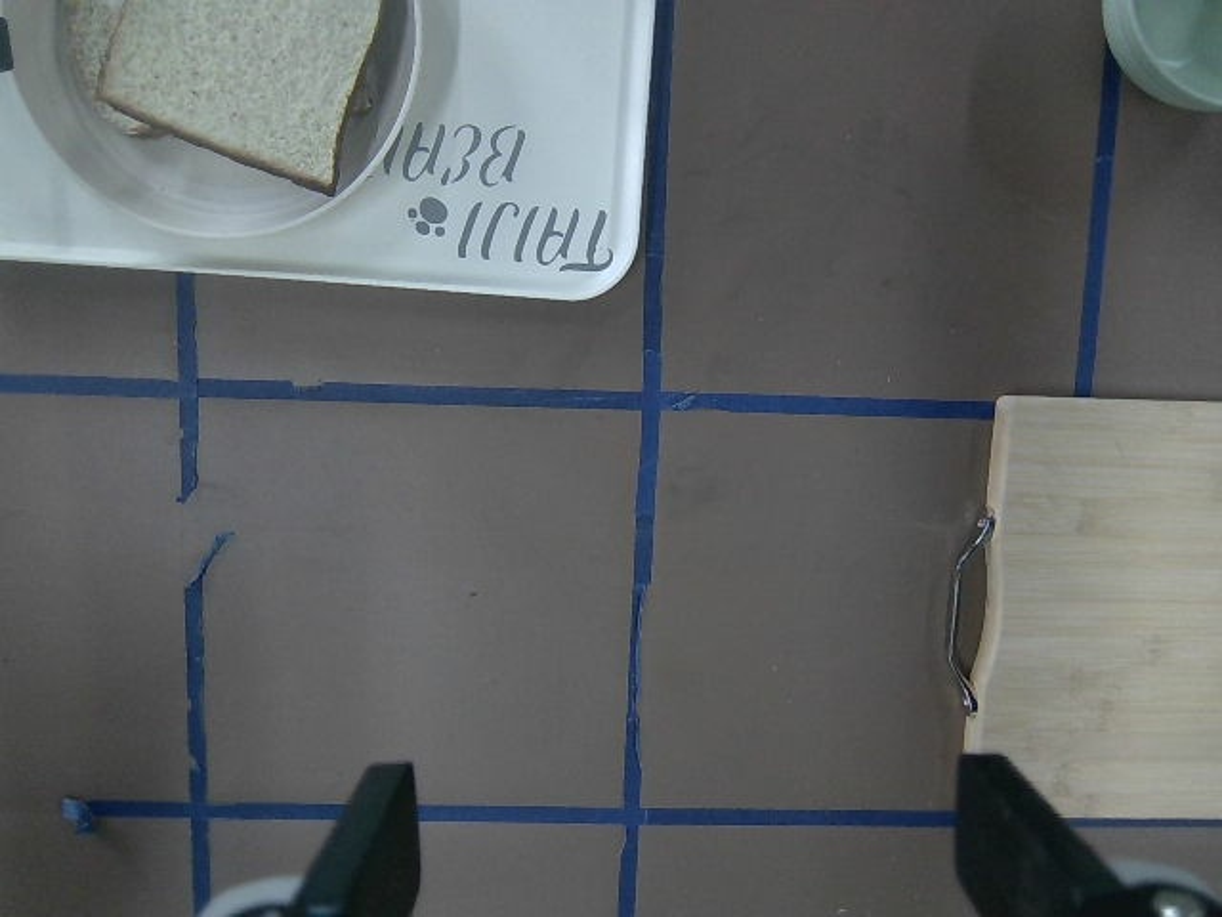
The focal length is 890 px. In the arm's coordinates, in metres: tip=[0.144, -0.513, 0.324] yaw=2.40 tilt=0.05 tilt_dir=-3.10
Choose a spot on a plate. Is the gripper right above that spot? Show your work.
Plate: at (184, 190)
Where the gripper would land: (616, 521)
Offset right in the picture ≈ -0.218 m
Offset up in the picture ≈ 0.179 m
Picture right, in the arm's axes = (cos(yaw), sin(yaw)) = (cos(2.40), sin(2.40)) = (-0.737, 0.675)
Picture up, in the arm's axes = (-sin(yaw), cos(yaw)) = (-0.675, -0.737)
Move = offset right × picture right + offset up × picture up = -0.218 × (-0.737, 0.675) + 0.179 × (-0.675, -0.737) = (0.040, -0.279) m
Goal = tip + move = (0.144, -0.513) + (0.040, -0.279) = (0.184, -0.792) m
Length of the move = √(0.040² + (-0.279)²) = 0.282 m
Lined up (within 0.02 m)? 0.282 ≥ 0.02, so no
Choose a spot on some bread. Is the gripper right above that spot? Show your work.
Bread: at (243, 77)
Where the gripper would land: (616, 521)
Offset right in the picture ≈ -0.168 m
Offset up in the picture ≈ 0.219 m
Picture right, in the arm's axes = (cos(yaw), sin(yaw)) = (cos(2.40), sin(2.40)) = (-0.737, 0.675)
Picture up, in the arm's axes = (-sin(yaw), cos(yaw)) = (-0.675, -0.737)
Move = offset right × picture right + offset up × picture up = -0.168 × (-0.737, 0.675) + 0.219 × (-0.675, -0.737) = (-0.024, -0.275) m
Goal = tip + move = (0.144, -0.513) + (-0.024, -0.275) = (0.120, -0.788) m
Length of the move = √((-0.024)² + (-0.275)²) = 0.276 m
Lined up (within 0.02 m)? 0.276 ≥ 0.02, so no
